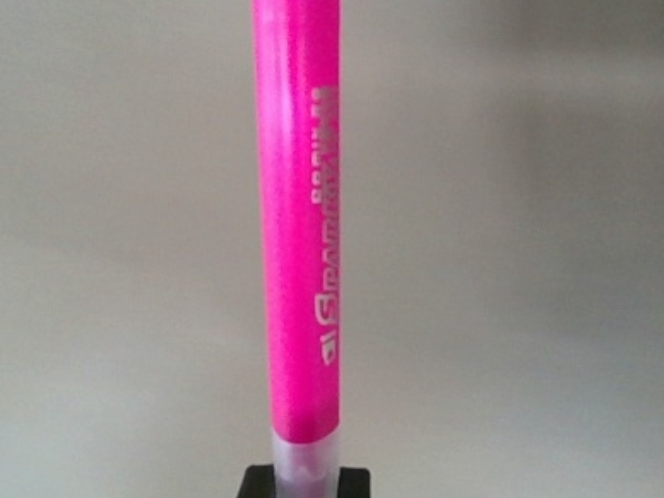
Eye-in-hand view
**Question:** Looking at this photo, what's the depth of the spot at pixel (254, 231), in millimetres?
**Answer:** 310

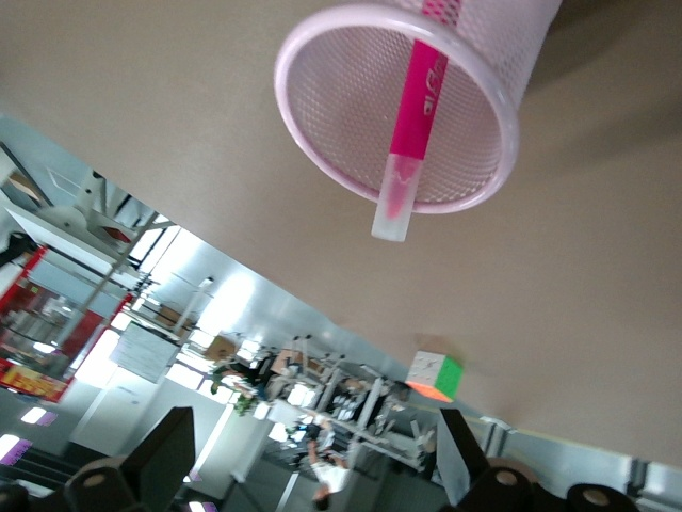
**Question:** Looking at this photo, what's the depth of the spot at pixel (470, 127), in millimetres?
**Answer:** 181

